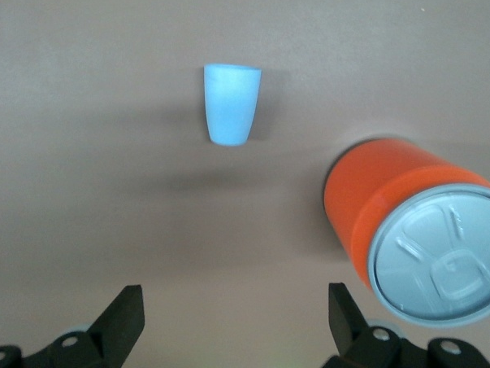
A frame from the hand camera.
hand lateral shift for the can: Right by 180 millimetres.
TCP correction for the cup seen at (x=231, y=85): Left by 20 millimetres, up by 145 millimetres.
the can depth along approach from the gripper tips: 149 millimetres.
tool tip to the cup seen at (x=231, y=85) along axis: 259 millimetres.
